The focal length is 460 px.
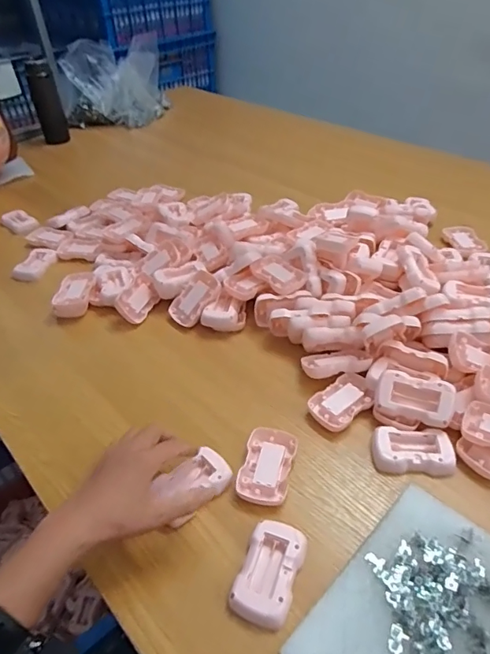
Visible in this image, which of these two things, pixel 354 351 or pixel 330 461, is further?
pixel 354 351

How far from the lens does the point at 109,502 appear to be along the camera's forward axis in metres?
0.391

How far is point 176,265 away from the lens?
2.445 feet

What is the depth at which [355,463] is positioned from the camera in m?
0.509

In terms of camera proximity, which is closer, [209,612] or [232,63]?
[209,612]

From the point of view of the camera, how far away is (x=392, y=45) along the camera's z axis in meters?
1.650

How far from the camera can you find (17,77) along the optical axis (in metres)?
1.810

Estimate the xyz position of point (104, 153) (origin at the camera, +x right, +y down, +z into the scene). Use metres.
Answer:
(-0.395, -0.488, 1.284)

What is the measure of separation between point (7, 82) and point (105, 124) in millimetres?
678

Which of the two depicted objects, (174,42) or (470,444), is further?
(174,42)

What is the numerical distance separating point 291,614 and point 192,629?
85 millimetres

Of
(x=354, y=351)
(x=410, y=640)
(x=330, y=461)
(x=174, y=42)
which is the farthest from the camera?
(x=174, y=42)

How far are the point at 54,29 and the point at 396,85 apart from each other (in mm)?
1377

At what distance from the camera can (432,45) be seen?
157.5 centimetres

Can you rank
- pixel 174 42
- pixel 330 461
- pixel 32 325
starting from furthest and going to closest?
pixel 174 42 → pixel 32 325 → pixel 330 461

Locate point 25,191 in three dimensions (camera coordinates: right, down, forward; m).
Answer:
(-0.521, -0.323, 1.085)

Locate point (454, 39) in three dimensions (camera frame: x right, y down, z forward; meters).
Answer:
(0.701, -0.963, 1.533)

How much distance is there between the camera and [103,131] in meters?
1.395

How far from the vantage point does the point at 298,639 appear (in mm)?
379

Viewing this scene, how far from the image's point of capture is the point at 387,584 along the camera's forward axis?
40.6cm

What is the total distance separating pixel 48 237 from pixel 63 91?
747 mm

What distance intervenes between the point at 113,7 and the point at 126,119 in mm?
680

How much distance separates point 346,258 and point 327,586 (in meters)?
0.450
